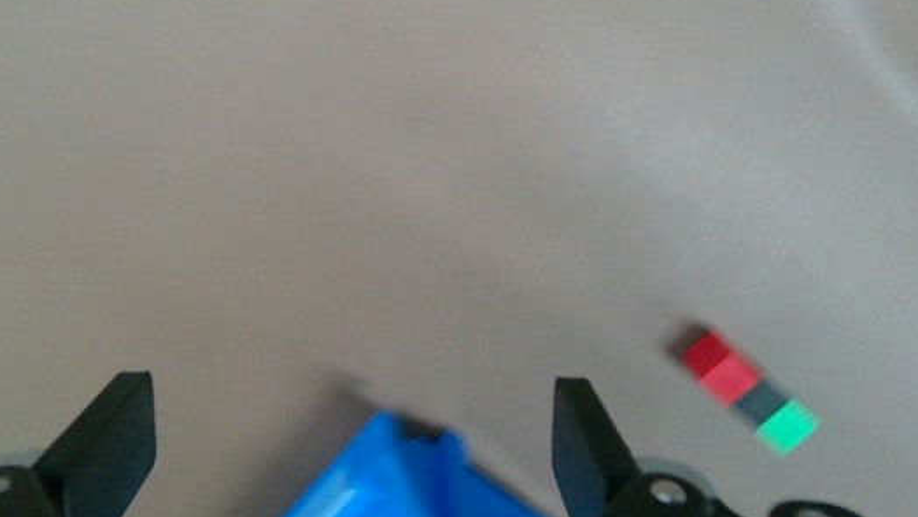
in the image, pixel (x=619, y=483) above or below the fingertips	below
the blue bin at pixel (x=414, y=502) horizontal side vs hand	right
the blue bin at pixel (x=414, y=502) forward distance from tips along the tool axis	26.0 centimeters
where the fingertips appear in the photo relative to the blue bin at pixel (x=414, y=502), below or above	above
